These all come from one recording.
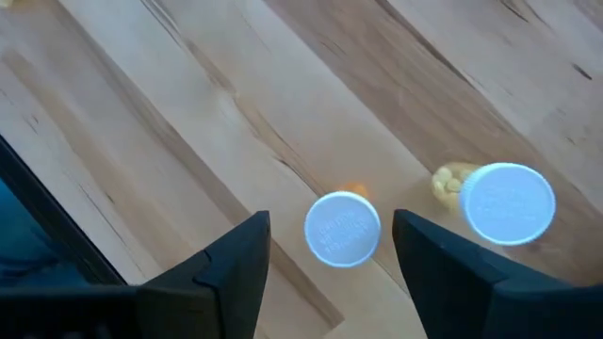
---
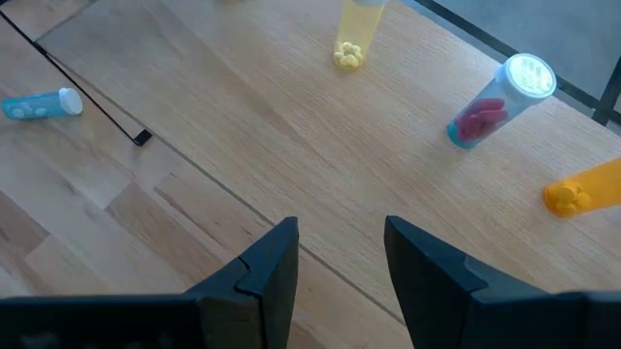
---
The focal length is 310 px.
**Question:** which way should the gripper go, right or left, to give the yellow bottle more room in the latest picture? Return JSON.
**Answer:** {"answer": "left"}

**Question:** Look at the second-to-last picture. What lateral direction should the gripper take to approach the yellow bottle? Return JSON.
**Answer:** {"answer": "right"}

